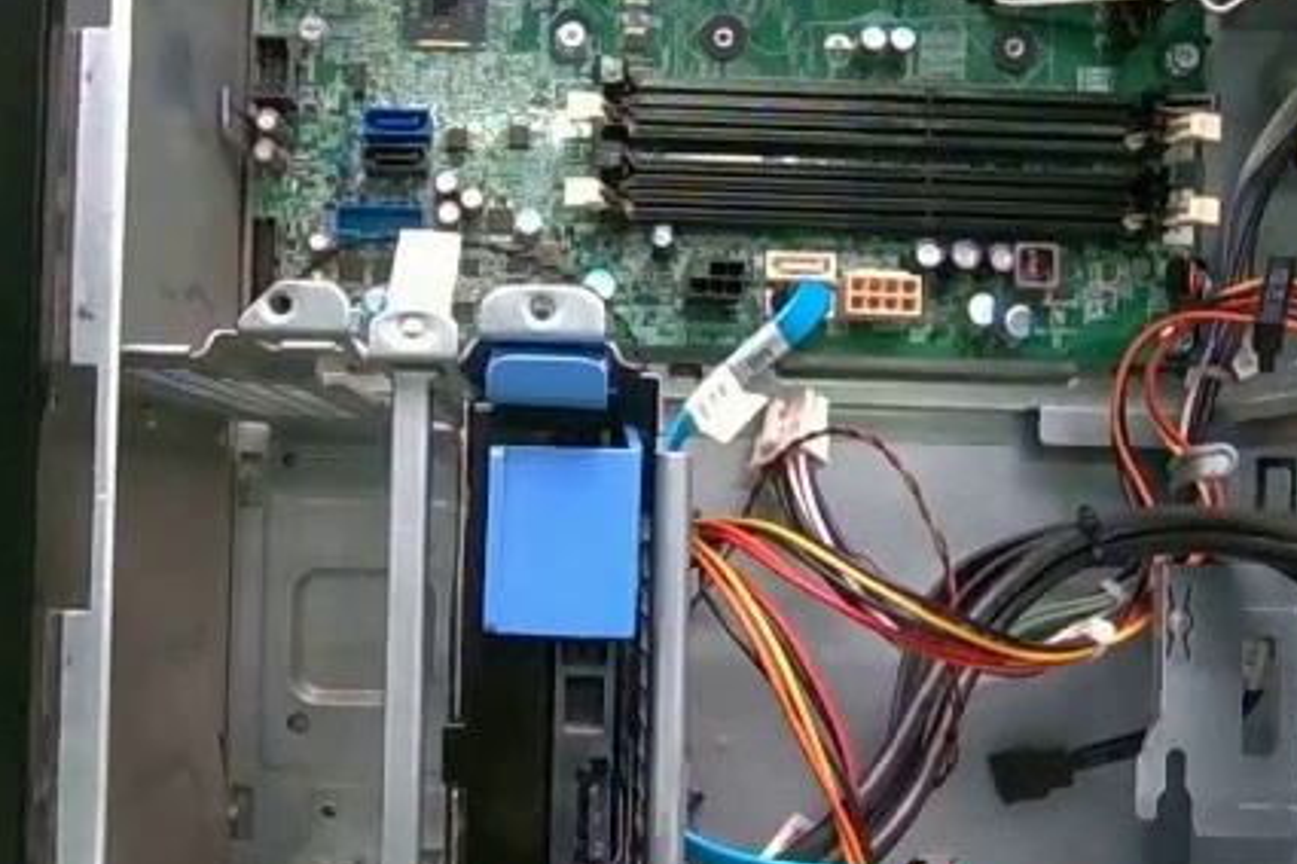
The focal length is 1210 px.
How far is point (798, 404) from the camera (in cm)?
30.8
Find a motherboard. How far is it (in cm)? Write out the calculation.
Position in the image: (639, 13)
Edge pixels: (254, 53), (1206, 53)
Size in pixels = 1206 - 254 = 952 px
Actual size ~ 24.2 cm
Depth = focal length * actual size / size in pixels = 1210 * 24.2 / 952 = 30.8 cm
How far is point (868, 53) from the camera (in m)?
0.305
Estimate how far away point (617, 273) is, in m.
0.306
